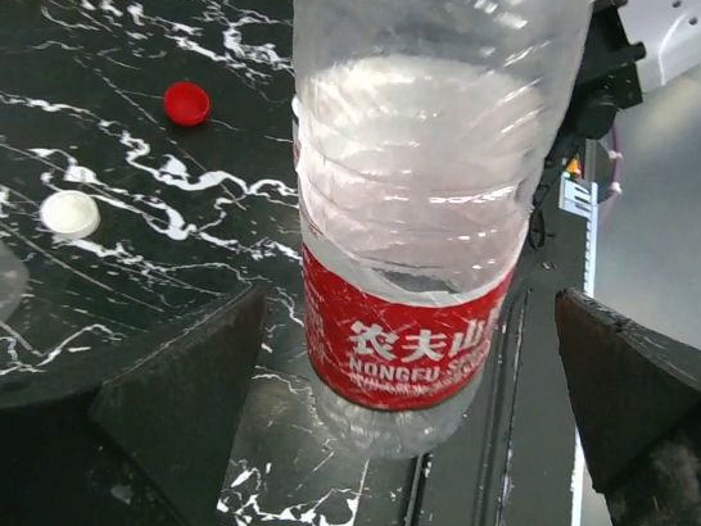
Which is more close to camera, the red label at [389, 356] or the white cap at [69, 212]?
A) the red label
B) the white cap
A

Which is more close to camera, the red cap at [186, 103] or the bottle at [441, 32]?
A) the red cap
B) the bottle
B

Is the white cap at [69, 212] small enough across to fit a 8 cm opening?
A) No
B) Yes
B

